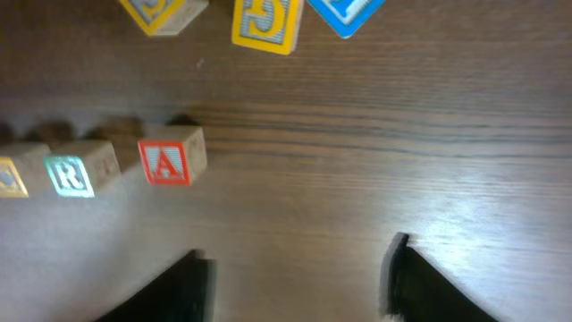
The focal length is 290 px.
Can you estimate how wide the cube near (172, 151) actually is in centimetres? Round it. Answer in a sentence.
To grasp the cube near (172, 151), the gripper must open about 4 centimeters.

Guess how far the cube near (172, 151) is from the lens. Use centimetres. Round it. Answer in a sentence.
Measured from the camera, the cube near (172, 151) is 18 centimeters away.

